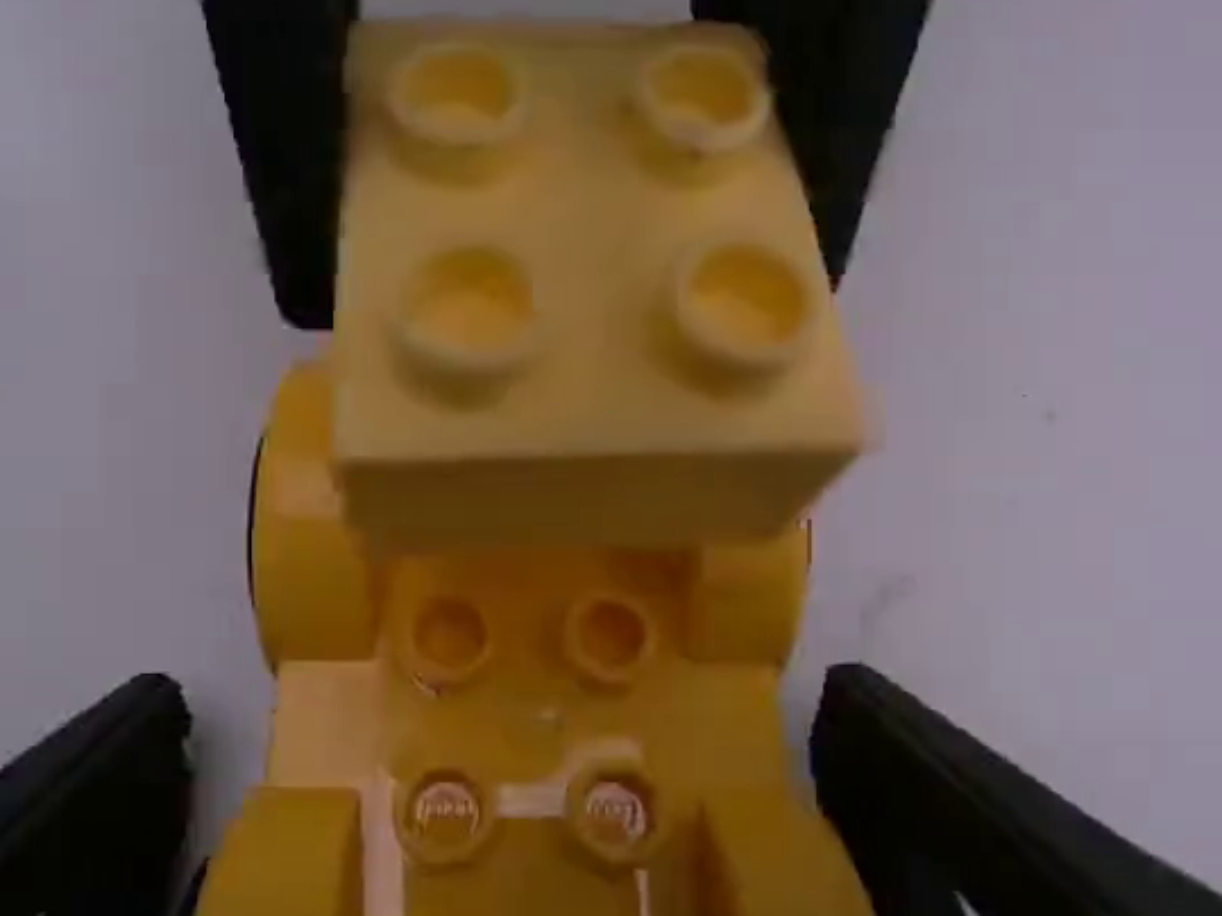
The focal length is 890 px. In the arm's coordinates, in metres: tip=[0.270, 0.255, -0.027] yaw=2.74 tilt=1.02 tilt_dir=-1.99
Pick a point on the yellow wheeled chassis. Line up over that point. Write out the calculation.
Yellow wheeled chassis: pixel (529, 713)
Where the gripper would land: (505, 719)
Offset right in the image: about 0.002 m
Offset up in the image: about -0.002 m
Image right, in the arm's axes = (cos(yaw), sin(yaw)) = (cos(2.74), sin(2.74)) = (-0.920, 0.391)
Image up, in the arm's axes = (-sin(yaw), cos(yaw)) = (-0.391, -0.920)
Move = offset right * image right + offset up * image up = 0.002 * (-0.920, 0.391) + (-0.002) * (-0.391, -0.920) = (-0.001, 0.003) m
Goal = tip + move = (0.270, 0.255) + (-0.001, 0.003) = (0.269, 0.258) m
Distance to move = sqrt((-0.001)^2 + 0.003^2) = 0.003 m
Already lined up (within 0.02 m)? 0.003 < 0.02, so yes
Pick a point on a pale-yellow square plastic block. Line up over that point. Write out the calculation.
Pale-yellow square plastic block: pixel (590, 386)
Where the gripper would land: (505, 719)
Offset right in the image: about 0.003 m
Offset up in the image: about 0.007 m
Image right, in the arm's axes = (cos(yaw), sin(yaw)) = (cos(2.74), sin(2.74)) = (-0.920, 0.391)
Image up, in the arm's axes = (-sin(yaw), cos(yaw)) = (-0.391, -0.920)
Move = offset right * image right + offset up * image up = 0.003 * (-0.920, 0.391) + 0.007 * (-0.391, -0.920) = (-0.005, -0.005) m
Goal = tip + move = (0.270, 0.255) + (-0.005, -0.005) = (0.265, 0.250) m
Distance to move = sqrt((-0.005)^2 + (-0.005)^2) = 0.007 m
Already lined up (within 0.02 m)? 0.007 < 0.02, so yes
